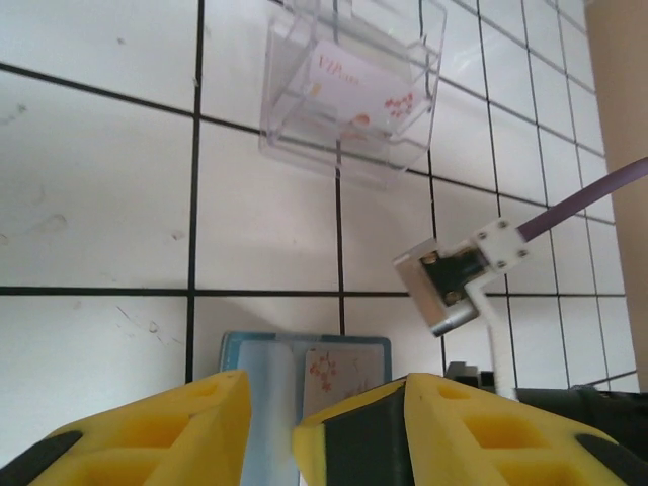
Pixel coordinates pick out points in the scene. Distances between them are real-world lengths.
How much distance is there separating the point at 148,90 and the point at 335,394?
20.3cm

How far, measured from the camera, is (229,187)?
23.3 cm

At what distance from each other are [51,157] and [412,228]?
240 mm

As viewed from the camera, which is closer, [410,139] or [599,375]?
[410,139]

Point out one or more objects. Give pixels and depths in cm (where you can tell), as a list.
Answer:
- VIP card [353,92]: 24.8 cm
- clear tray [405,152]
- card holder [258,369]: 21.9 cm
- blossom card [339,377]: 24.5 cm

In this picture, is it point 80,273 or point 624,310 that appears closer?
point 80,273

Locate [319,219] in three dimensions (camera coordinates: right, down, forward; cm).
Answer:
(-0.2, -1.7, 26.7)

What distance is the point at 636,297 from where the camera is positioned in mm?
559

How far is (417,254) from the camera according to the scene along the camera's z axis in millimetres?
176

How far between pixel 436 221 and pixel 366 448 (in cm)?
21.5

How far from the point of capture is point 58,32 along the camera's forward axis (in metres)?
0.193

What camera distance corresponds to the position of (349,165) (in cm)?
28.7

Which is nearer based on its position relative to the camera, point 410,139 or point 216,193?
point 216,193

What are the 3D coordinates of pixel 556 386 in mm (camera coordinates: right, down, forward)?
(240, 145, 407)

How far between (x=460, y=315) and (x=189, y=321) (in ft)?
0.440

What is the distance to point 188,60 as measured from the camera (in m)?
0.230

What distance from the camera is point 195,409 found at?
7.1 centimetres

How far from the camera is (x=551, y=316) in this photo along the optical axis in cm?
42.2
